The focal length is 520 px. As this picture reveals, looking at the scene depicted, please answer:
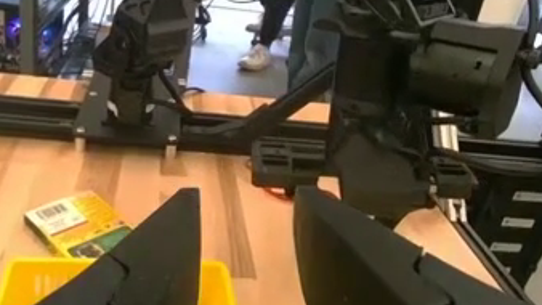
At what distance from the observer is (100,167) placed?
56.5 centimetres

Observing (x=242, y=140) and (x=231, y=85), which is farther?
(x=231, y=85)

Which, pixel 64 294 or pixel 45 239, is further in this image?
pixel 45 239

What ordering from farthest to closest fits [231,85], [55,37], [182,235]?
1. [231,85]
2. [55,37]
3. [182,235]

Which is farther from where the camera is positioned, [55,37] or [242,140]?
[55,37]

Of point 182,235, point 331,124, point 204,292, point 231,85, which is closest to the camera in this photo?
point 182,235

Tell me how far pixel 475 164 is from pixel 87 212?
0.475m

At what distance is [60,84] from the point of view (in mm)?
737

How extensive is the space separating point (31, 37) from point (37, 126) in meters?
1.463

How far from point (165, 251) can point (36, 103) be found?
63.1cm

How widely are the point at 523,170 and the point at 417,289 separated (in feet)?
2.317

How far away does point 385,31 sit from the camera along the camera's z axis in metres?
0.383

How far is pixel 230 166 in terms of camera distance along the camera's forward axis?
2.043 feet

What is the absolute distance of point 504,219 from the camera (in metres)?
0.751

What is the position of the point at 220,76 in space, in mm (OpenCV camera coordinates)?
(-299, -444, 2994)

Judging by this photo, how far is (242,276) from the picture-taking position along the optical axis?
462mm

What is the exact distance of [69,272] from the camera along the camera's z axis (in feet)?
1.161

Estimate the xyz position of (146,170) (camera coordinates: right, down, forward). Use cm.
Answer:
(-14.2, 2.1, 58.1)

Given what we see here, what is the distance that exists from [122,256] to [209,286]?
0.321 meters

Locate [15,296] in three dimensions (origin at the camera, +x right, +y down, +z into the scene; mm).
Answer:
(-171, 96, 334)

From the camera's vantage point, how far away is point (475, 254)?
21.97 inches

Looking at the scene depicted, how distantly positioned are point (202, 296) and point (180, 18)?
31.1 centimetres

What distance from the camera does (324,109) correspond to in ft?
2.615
